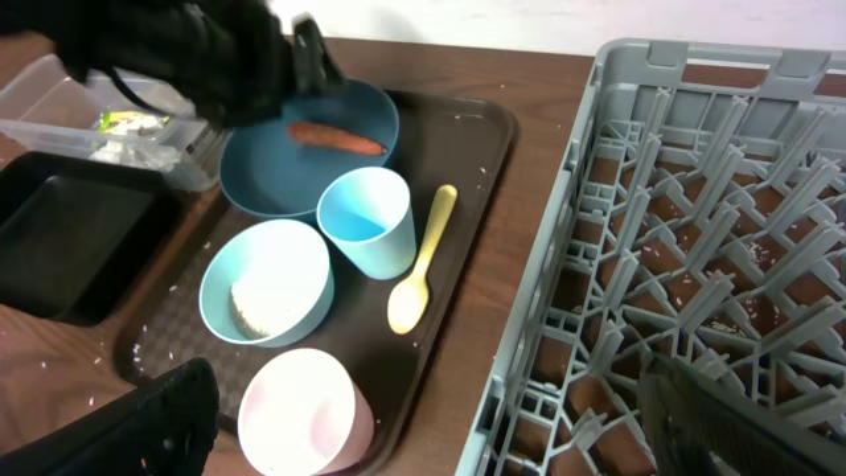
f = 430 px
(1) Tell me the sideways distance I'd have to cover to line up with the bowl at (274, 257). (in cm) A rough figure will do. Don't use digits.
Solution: left fourteen centimetres
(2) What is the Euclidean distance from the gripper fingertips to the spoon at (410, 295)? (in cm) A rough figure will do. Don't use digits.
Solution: twenty-nine centimetres
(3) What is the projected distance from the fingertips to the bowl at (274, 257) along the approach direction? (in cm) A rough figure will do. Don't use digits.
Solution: twenty-nine centimetres
